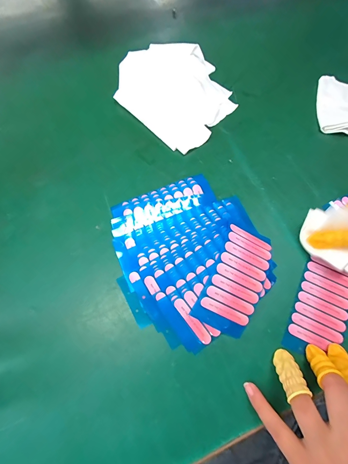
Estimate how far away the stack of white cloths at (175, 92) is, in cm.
34.6
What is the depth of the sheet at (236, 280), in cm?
25.2
